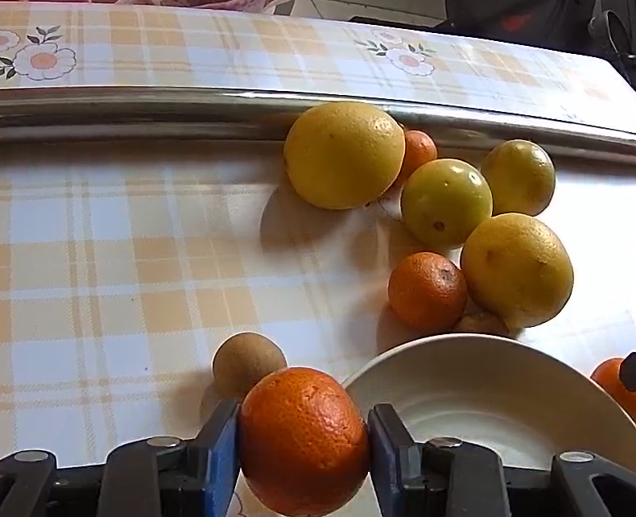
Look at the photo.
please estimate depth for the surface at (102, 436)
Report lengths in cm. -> 20.4 cm
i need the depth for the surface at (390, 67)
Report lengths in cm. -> 43.0 cm
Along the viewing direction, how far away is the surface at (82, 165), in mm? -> 278 mm
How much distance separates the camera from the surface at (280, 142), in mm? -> 332 mm
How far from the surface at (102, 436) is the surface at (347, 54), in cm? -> 32.1 cm
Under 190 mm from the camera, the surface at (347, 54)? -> no
